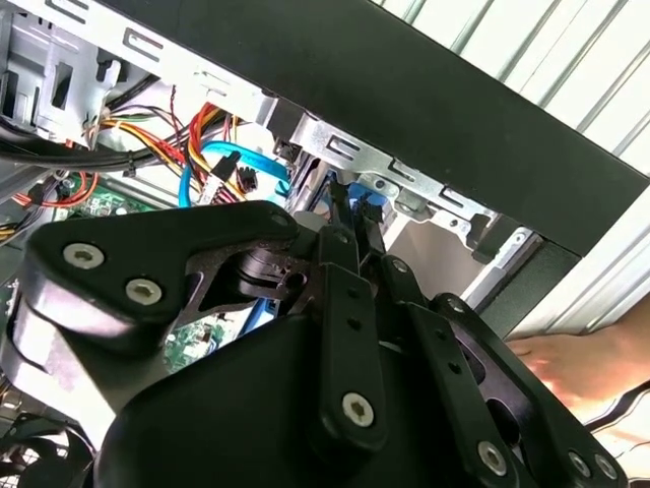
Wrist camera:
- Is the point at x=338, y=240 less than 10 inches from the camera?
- yes
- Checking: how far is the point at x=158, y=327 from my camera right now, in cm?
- roughly 6.8 centimeters
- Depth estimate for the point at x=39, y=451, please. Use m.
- roughly 0.343 meters
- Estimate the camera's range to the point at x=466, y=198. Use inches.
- roughly 5.9 inches
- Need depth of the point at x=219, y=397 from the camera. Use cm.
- roughly 6.4 centimeters
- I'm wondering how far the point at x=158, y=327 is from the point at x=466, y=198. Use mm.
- roughly 119 millimeters
